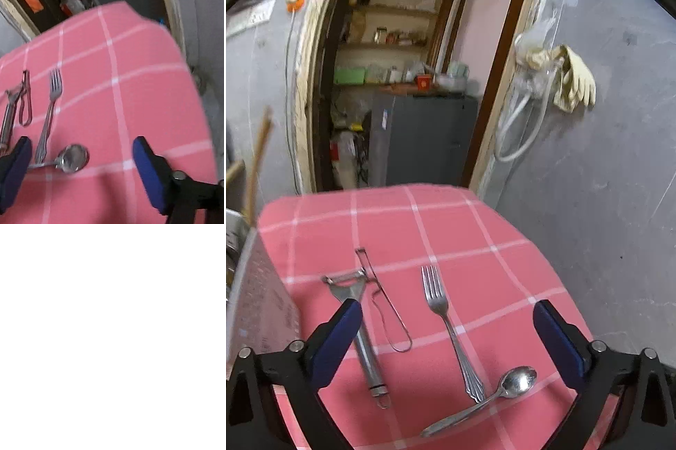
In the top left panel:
### For this image, determine the depth of the surface at (54,125). Give it in cm. Reply in plain English.
Around 24.4 cm.

### Quick one: the spoon at (72,158) nearer the lens than the fork at (50,112)?
yes

### From the camera, how far is the surface at (45,222) (cm)? Reply in plain English.
Somewhere near 16.4 cm.

